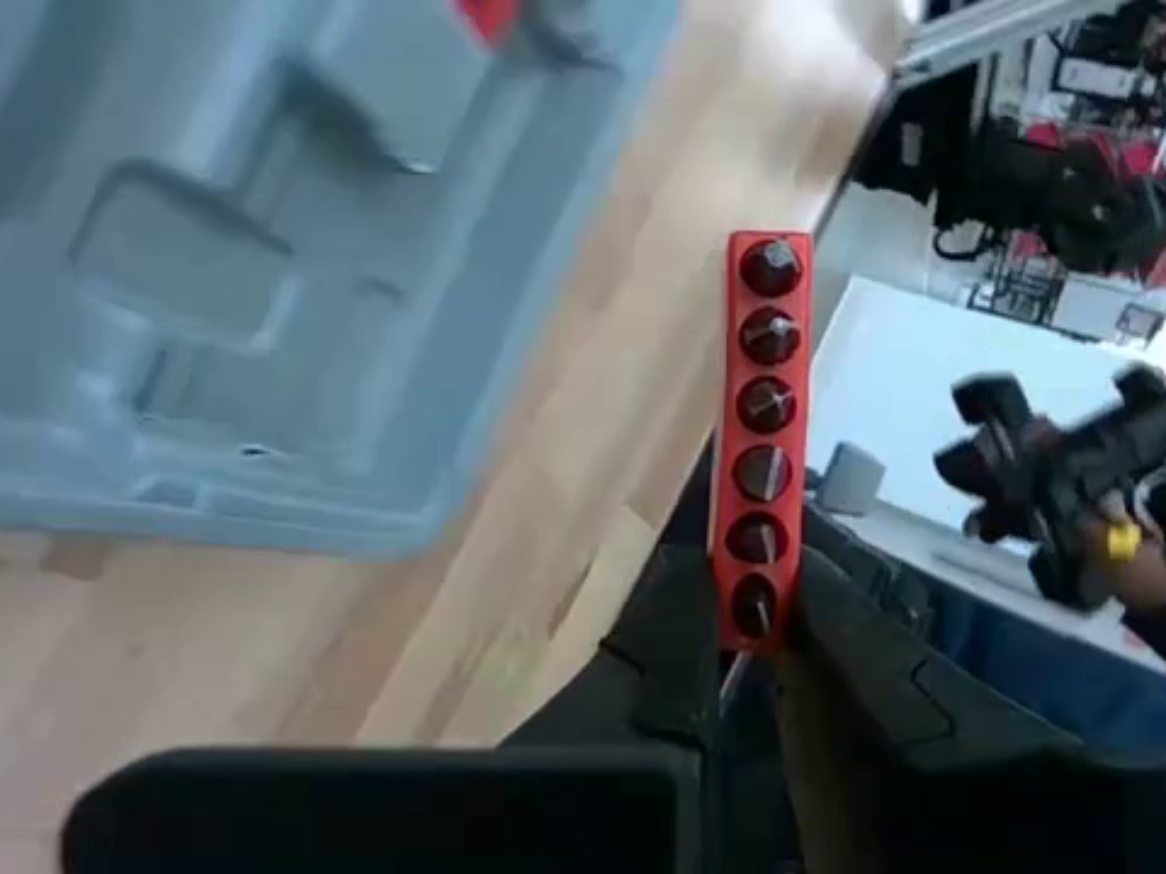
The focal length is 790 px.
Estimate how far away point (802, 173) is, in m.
0.348
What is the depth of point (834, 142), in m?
0.369
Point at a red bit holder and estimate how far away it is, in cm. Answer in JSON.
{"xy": [759, 472], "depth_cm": 9.5}
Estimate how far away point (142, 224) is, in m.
0.107
